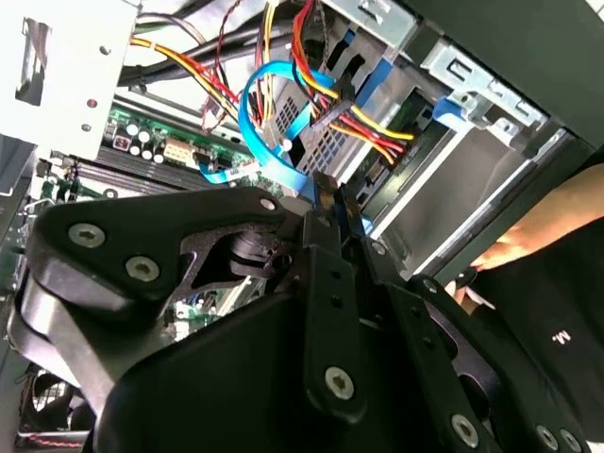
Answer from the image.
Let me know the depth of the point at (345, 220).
0.138 meters
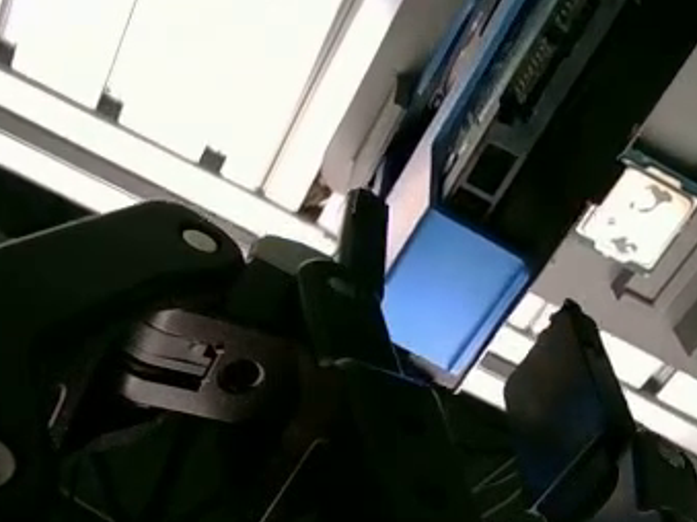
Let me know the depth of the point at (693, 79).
0.274 meters
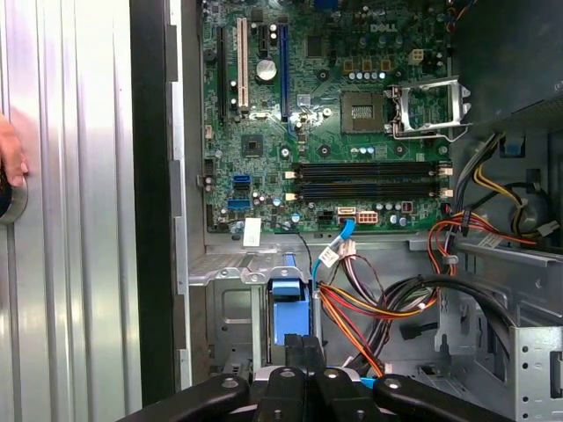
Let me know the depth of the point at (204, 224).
0.344 meters
